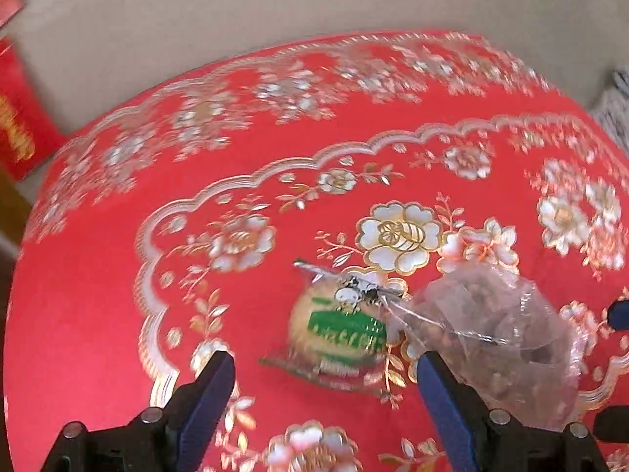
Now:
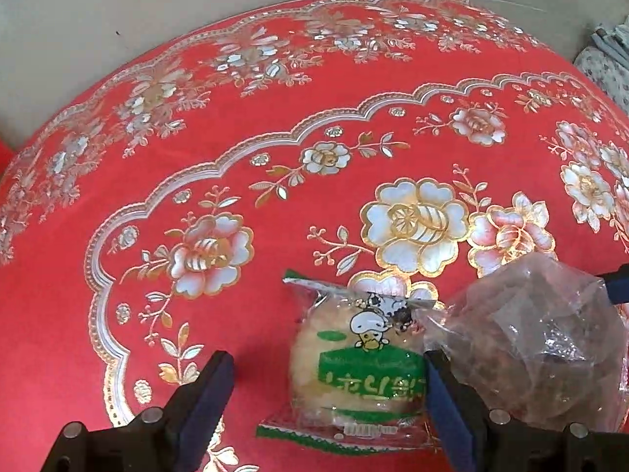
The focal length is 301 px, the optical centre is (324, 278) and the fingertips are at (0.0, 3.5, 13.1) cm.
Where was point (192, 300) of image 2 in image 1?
[224, 273]
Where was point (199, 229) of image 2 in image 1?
[235, 224]
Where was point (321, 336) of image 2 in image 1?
[314, 301]
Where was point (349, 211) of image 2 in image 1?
[348, 222]
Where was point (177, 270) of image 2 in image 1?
[214, 252]
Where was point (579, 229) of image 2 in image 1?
[545, 252]
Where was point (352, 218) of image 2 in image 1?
[350, 228]
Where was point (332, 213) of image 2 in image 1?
[335, 222]
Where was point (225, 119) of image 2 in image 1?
[262, 141]
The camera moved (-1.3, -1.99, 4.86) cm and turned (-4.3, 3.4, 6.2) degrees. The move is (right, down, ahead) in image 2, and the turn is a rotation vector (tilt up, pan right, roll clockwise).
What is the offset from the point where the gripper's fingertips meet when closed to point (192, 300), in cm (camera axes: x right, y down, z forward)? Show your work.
Same point in image 1: (224, 273)
Lens distortion: small
Corrected for the turn = (224, 273) rotated by (4.3, -3.4, -6.2) degrees = (202, 262)
Disparity in y = 262 - 300 = -38 px
Pixels from centre = 262 - 278 = -16 px
Depth = (focal length * move down - pixels from centre * move ahead) / disparity = (301 * (-1.99) - (-16) * 4.86) / (-38) = (-598.99 - (-77.76)) / (-38) = -521.23 / (-38) = 13.7 cm
Right of the camera ~ -6.5 cm
Down from the camera ~ 1.0 cm
Offset = (right, down, depth) - fingertips = (-6.5, 1.0, 13.7) - (0.0, 3.5, 13.1) = (-6.5, -2.5, 0.6) cm
Between the fingers? no
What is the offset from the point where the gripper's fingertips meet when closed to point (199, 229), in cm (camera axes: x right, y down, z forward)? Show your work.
Same point in image 1: (235, 224)
Lens distortion: small
Corrected for the turn = (235, 224) rotated by (4.3, -3.4, -6.2) degrees = (207, 210)
Disparity in y = 210 - 229 = -19 px
Pixels from centre = 210 - 278 = -68 px
Depth = (focal length * move down - pixels from centre * move ahead) / disparity = (301 * (-1.99) - (-68) * 4.86) / (-19) = (-598.99 - (-330.48)) / (-19) = -268.51 / (-19) = 14.1 cm
Right of the camera ~ -6.3 cm
Down from the camera ~ -2.5 cm
Offset = (right, down, depth) - fingertips = (-6.3, -2.5, 14.1) - (0.0, 3.5, 13.1) = (-6.3, -6.0, 1.0) cm
Between the fingers? no
